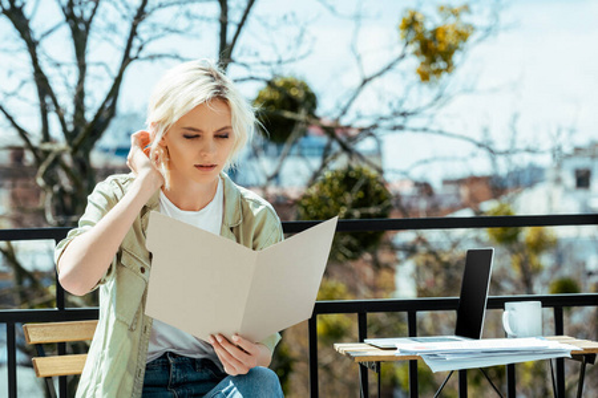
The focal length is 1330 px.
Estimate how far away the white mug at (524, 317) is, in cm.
347.5
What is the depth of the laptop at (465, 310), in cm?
357.1
